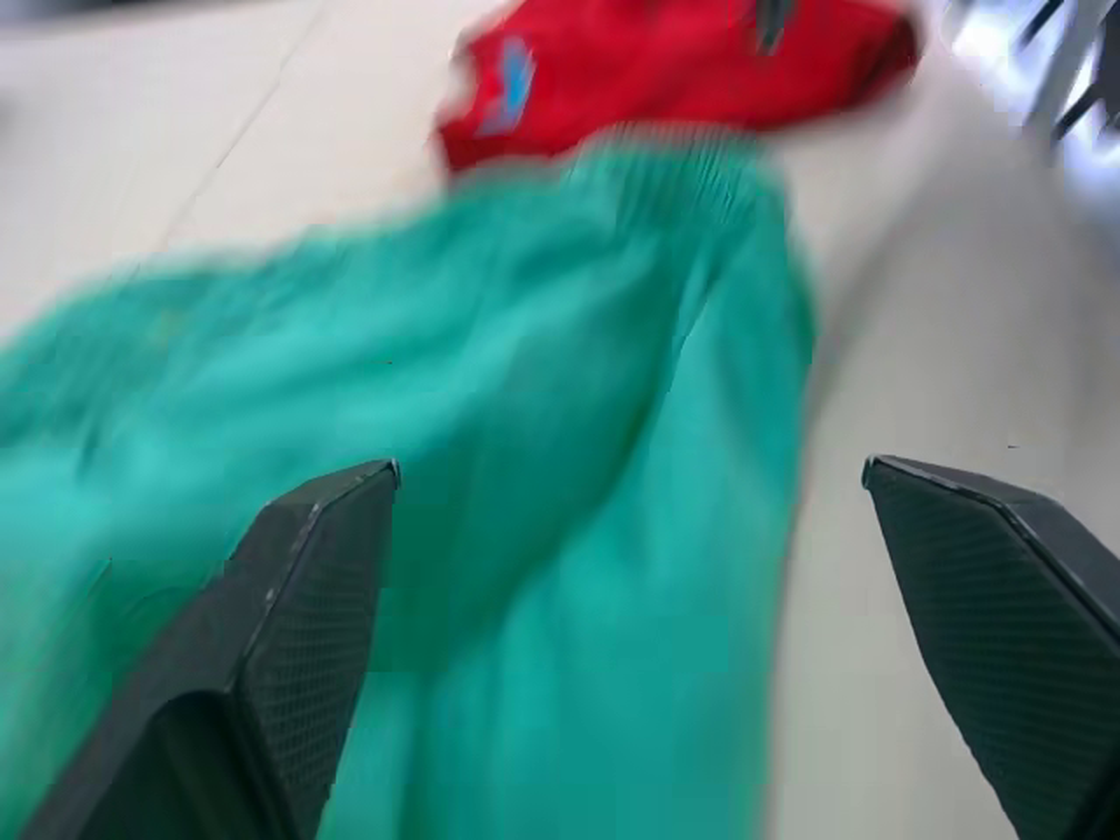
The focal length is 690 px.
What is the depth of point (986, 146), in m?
0.303
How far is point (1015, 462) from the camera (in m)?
0.192
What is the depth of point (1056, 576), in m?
0.065
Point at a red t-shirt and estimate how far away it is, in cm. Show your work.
Pixel: (566, 69)
Endpoints: (476, 87), (913, 30)
Size in the image = sqrt((913 - 476)^2 + (87 - 30)^2) = 441 px
Actual size: about 20.4 cm
Distance from the camera = focal length * actual size / size in the image = 690 * 20.4 / 441 = 31.9 cm
